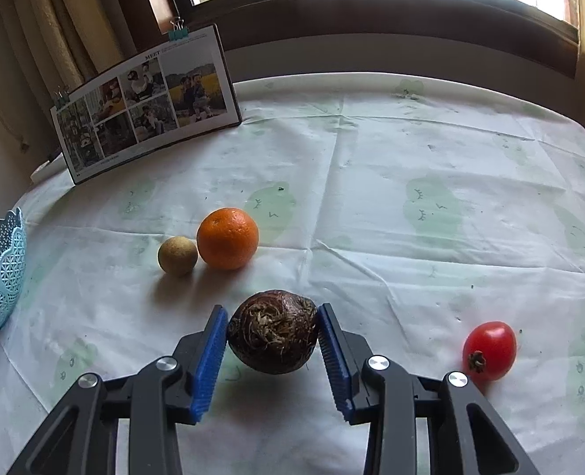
The dark rough fruit near (272, 330) or pixel (90, 95): which one is farther away from the camera? Tell me briefly.
Probably pixel (90, 95).

Could you estimate how far pixel (206, 154) is from the camera? Answer in a sentence.
Its depth is about 27.7 cm.

Looking at this photo, what's the depth of the tabletop near (407, 215)? Tell me briefly.
Estimated at 17.2 cm.

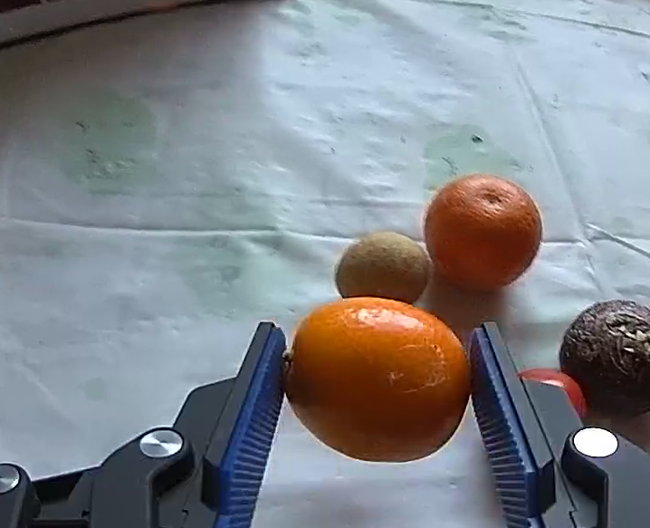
The kiwi near (382, 268) or the worktop near (109, 196): which one is farther away from the camera? Tell me briefly.
Probably the worktop.

Could you estimate how far the dark rough-skinned fruit near (620, 359) is from the camera? Answer in a sentence.
Its depth is about 14.6 cm.

Looking at this photo, what's the depth of pixel (204, 3)? Tell me briefly.
Estimated at 29.1 cm.

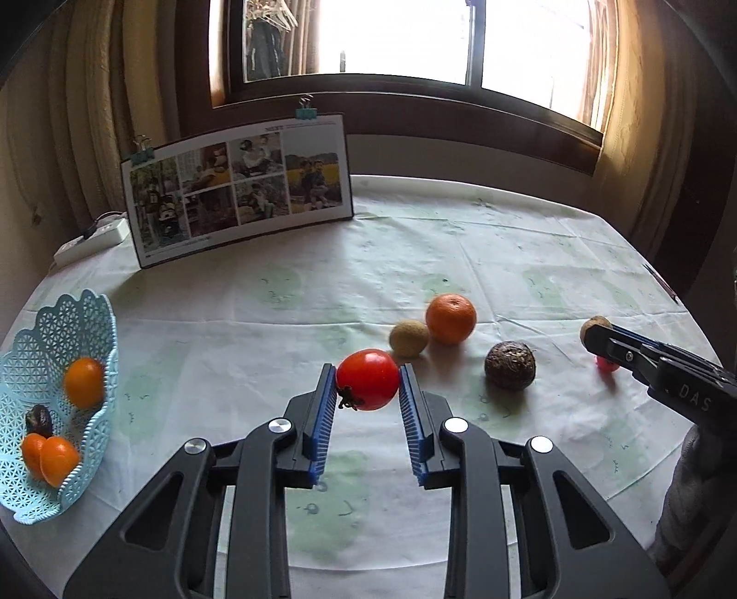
The small tan fruit near (408, 338) or pixel (491, 185): which one is farther away from the camera? Tell me briefly.
Probably pixel (491, 185).

Could you estimate how far pixel (277, 112) is from the camera? Answer in a sentence.
Its depth is about 56.8 cm.

Looking at this photo, what's the depth of the table near (460, 240)? Tell me briefly.
Estimated at 32.8 cm.

